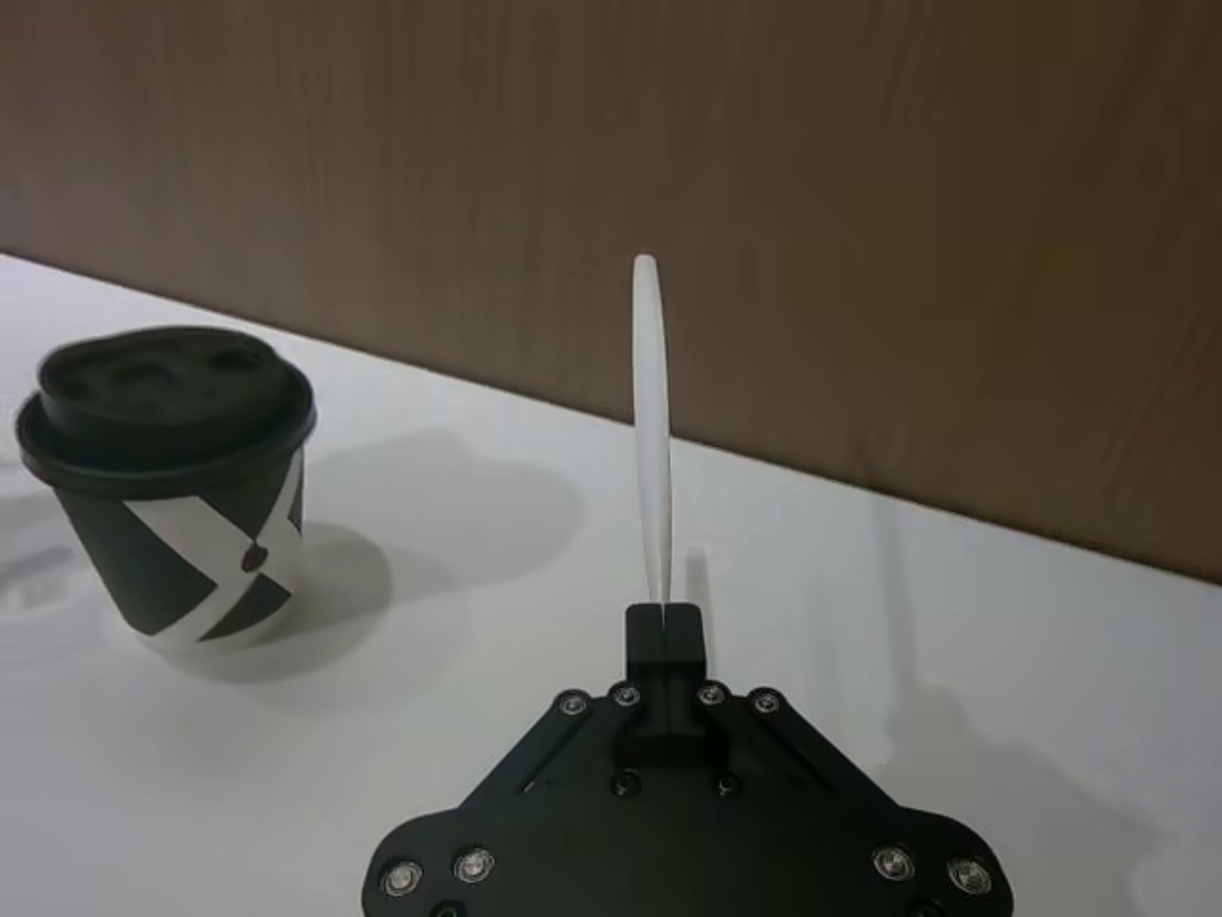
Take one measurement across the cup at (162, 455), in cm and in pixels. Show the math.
Real span ≈ 10.7 cm
Edges: (141, 635), (177, 328)
Span in pixels = √((177 − 141)² + (635 − 328)²) = 309 px
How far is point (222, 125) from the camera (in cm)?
42.5
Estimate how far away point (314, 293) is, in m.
0.477
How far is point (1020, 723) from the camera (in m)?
0.271
